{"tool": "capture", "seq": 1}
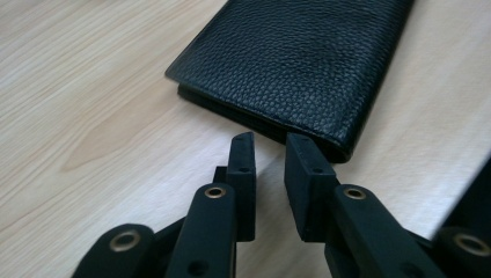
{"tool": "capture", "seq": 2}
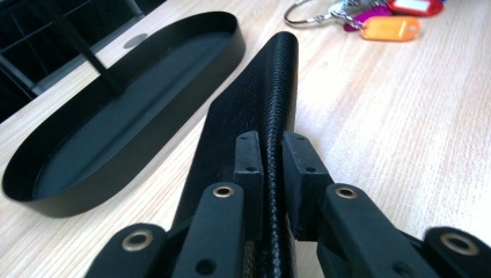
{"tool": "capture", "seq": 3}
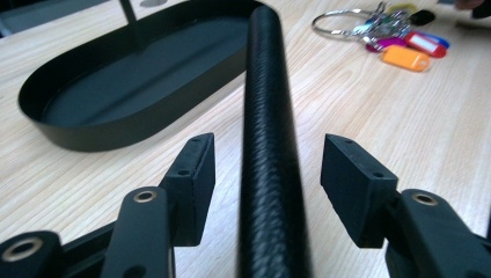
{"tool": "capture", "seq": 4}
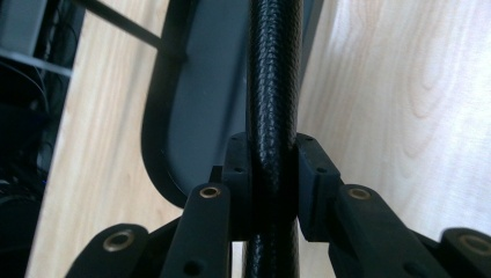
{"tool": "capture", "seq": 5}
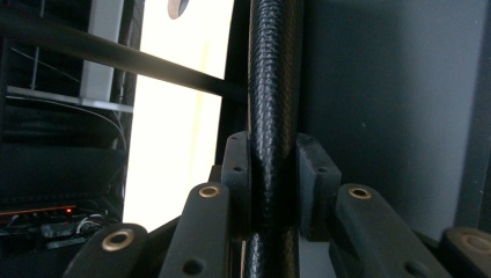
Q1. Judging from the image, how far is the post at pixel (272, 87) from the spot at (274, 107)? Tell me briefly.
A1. Looks like 0.8 centimeters.

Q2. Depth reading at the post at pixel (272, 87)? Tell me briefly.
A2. I'd say 9.6 centimeters.

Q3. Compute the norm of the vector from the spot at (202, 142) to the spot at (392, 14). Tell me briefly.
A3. About 18.7 centimeters, straight-line.

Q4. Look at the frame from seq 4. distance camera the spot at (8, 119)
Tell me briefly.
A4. It's 126.3 centimeters away.

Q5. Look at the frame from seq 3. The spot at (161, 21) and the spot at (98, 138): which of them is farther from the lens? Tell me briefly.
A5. The spot at (161, 21).

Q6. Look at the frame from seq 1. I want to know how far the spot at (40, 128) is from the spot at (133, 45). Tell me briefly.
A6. My estimate is 7.5 centimeters.

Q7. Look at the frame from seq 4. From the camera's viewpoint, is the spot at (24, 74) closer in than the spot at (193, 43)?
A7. No.

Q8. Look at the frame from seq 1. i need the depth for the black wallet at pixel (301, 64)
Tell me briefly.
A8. Roughly 12.7 centimeters.

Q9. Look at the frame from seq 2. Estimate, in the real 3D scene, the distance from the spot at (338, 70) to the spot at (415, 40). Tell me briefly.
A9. It's about 6.8 centimeters.

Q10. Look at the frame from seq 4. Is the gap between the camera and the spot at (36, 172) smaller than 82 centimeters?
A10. No.

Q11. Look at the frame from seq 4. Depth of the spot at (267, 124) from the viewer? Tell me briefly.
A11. 9.3 centimeters, roughly.

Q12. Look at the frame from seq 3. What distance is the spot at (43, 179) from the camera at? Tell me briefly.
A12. Maybe 19.6 centimeters.

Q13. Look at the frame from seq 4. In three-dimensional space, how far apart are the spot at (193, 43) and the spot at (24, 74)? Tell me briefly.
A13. I get 165.4 centimeters.

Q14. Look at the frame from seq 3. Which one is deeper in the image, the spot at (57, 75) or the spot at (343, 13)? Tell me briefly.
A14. Farther: the spot at (343, 13)

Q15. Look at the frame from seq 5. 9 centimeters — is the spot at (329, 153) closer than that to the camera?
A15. No.

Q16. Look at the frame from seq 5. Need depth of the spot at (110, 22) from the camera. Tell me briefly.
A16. Approximately 136.4 centimeters.

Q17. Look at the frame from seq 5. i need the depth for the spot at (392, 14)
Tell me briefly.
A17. It's about 14.7 centimeters away.

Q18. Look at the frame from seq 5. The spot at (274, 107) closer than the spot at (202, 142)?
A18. Yes.

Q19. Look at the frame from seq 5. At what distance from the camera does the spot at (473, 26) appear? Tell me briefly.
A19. 12.1 centimeters or so.

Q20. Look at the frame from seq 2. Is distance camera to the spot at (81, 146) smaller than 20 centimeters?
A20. No.

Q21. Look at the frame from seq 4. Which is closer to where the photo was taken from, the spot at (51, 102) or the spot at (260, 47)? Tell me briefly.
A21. the spot at (260, 47)

